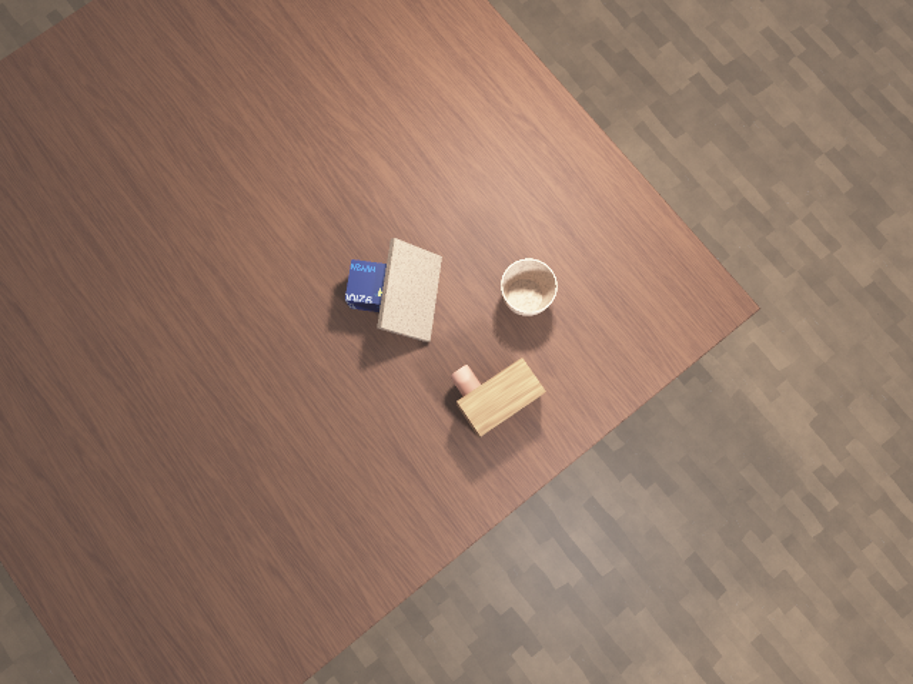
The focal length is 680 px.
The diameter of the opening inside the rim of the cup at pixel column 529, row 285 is 8.0 cm.
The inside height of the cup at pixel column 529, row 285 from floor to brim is 6.2 cm.
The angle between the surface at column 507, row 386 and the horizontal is 0 deg.
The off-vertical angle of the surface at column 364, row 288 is 90 deg.
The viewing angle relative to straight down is 10 deg.
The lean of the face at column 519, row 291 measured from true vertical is 89 deg.
